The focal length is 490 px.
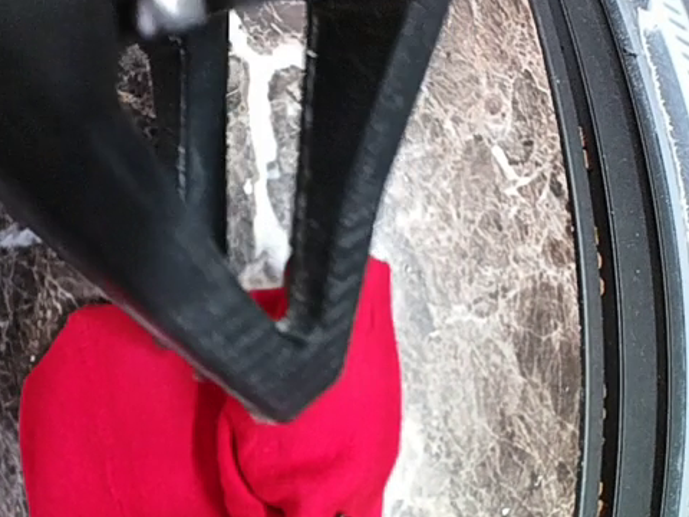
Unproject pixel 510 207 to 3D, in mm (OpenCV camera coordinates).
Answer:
(49, -15, 139)

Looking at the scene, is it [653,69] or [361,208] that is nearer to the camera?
[361,208]

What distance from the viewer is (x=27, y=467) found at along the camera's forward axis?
83 millimetres

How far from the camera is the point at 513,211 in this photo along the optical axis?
139 mm

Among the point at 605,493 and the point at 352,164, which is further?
the point at 605,493

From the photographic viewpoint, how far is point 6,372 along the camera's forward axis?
0.089m

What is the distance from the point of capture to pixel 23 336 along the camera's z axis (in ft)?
0.303

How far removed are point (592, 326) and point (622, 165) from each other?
6.4 centimetres

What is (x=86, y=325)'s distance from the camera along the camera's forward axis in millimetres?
93

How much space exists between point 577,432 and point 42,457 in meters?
0.144

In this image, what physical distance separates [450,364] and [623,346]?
0.069m

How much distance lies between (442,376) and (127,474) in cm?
7.9

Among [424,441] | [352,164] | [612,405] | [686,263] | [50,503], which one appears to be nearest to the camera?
[352,164]

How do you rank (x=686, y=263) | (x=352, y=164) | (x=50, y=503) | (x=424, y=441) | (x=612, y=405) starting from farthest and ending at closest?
(x=686, y=263) > (x=612, y=405) > (x=424, y=441) > (x=50, y=503) > (x=352, y=164)

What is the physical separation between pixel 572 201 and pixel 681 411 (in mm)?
91

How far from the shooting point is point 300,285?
0.070 m

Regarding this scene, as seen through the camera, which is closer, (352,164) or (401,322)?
(352,164)

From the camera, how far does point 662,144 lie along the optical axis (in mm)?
172

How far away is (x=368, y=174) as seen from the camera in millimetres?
63

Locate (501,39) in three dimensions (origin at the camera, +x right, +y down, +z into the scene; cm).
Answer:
(5.6, -7.6, 15.5)

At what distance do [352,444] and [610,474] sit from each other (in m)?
0.105

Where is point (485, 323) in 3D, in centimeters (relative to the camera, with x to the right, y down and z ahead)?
(3.8, 1.7, 12.9)

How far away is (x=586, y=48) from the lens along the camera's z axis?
0.559 feet
